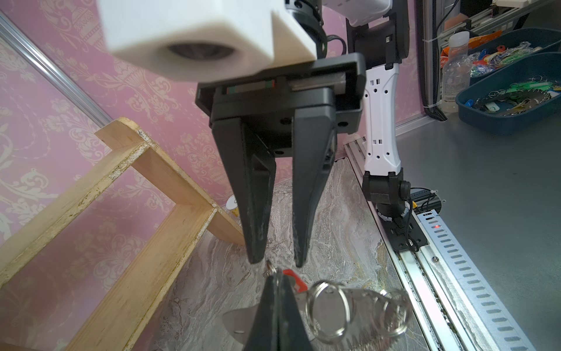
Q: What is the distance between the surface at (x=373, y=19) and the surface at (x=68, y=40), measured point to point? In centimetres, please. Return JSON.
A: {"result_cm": 79.2}
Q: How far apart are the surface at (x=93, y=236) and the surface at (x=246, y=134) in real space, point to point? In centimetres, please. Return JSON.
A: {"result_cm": 71.6}
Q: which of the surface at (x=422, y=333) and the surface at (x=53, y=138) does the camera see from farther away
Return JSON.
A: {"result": "surface at (x=53, y=138)"}
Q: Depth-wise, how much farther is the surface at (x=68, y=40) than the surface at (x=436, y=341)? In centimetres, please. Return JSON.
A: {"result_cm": 21.9}
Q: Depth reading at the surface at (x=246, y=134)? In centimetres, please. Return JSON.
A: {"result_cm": 11.3}
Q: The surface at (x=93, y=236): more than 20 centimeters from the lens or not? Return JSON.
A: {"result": true}
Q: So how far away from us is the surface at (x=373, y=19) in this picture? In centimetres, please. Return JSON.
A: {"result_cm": 31.9}
